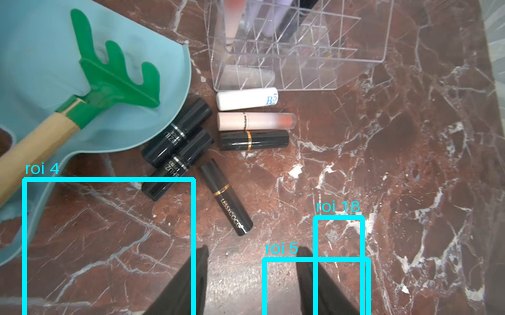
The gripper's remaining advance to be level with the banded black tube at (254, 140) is 115 millimeters.
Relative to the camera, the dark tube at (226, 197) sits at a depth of 175 millimeters.
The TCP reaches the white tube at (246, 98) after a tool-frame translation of 5 millimeters to the left, 54 millimeters up and 137 millimeters forward.
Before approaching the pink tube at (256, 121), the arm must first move 6 millimeters to the right and 33 millimeters up.
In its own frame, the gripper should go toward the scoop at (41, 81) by 178 millimeters to the left and 74 millimeters up.
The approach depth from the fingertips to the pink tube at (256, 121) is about 127 millimeters.
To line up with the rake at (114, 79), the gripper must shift left.
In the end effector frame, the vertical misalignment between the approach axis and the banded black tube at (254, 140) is 17 millimeters up.
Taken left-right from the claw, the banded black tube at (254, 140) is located 3 millimeters to the right.
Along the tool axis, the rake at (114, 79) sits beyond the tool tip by 107 millimeters.
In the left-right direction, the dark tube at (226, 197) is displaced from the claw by 24 millimeters to the left.
